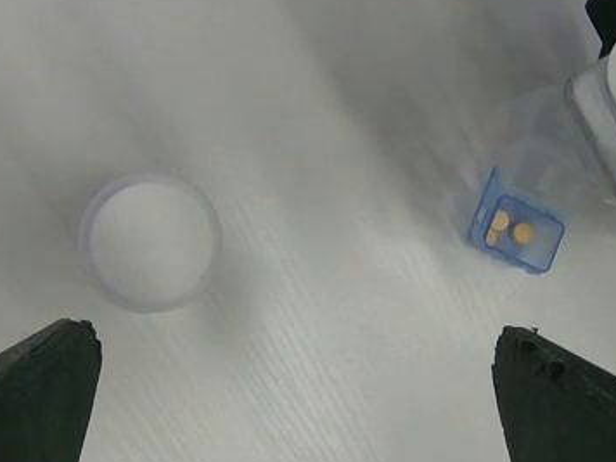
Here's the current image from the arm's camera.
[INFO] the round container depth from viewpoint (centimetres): 21.3
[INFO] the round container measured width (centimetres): 4.3
